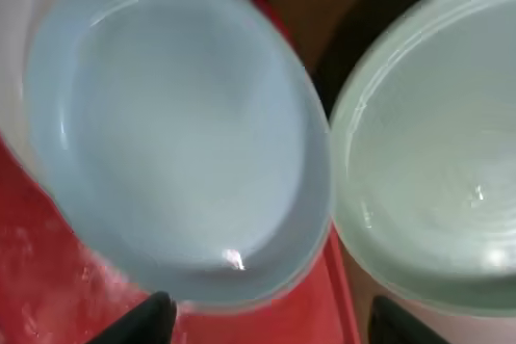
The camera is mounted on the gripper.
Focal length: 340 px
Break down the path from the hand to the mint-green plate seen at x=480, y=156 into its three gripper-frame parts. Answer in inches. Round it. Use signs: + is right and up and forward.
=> [+4, +0, +4]
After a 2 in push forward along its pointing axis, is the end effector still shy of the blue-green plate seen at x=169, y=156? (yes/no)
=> Yes.
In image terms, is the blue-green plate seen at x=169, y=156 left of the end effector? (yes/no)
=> Yes.
